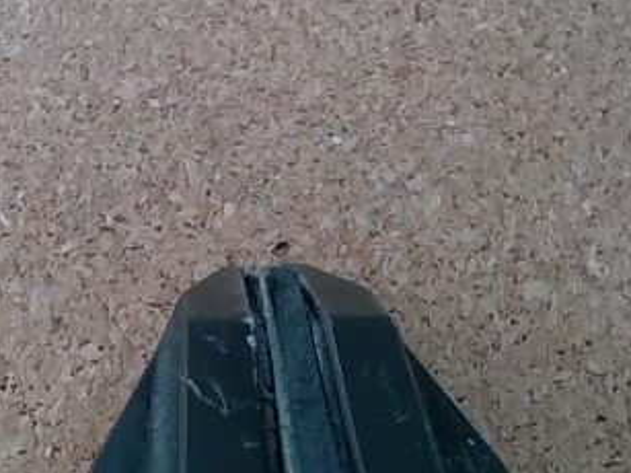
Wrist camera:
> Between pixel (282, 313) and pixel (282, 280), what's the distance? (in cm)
0.7 centimetres
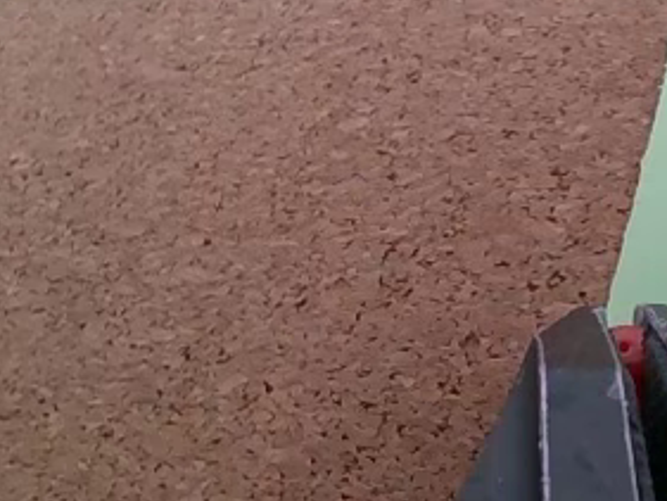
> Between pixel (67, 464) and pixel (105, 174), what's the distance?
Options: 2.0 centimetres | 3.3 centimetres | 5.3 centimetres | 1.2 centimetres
5.3 centimetres
